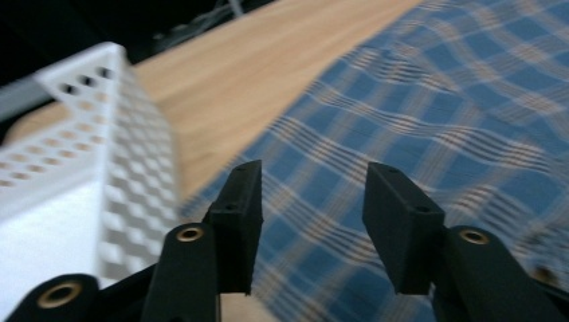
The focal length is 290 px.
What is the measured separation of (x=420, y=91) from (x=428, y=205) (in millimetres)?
154

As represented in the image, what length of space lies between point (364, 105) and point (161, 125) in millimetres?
158

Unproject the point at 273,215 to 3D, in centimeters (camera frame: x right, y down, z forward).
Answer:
(-0.7, 3.4, 18.5)

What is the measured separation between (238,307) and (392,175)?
11.8cm

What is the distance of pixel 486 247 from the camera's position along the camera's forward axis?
6.3 centimetres

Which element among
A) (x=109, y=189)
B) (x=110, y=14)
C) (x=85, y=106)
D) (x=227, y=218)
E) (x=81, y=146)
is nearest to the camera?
(x=227, y=218)

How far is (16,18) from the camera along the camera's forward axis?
1.01m

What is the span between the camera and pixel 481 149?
166 mm

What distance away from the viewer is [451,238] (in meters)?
0.07

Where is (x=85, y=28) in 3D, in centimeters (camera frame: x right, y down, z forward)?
(-82.2, -54.7, 119.1)

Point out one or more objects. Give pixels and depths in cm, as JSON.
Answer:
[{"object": "white perforated basket", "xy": [81, 154], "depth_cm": 24.9}]

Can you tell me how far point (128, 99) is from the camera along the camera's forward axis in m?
0.18

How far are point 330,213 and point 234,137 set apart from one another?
0.344ft

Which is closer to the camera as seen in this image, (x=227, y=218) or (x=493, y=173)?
(x=227, y=218)

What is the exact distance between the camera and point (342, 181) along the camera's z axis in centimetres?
18.4

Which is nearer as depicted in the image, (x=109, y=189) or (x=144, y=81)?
(x=109, y=189)

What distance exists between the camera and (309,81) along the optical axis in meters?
0.25

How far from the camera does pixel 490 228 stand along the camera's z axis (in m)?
0.14
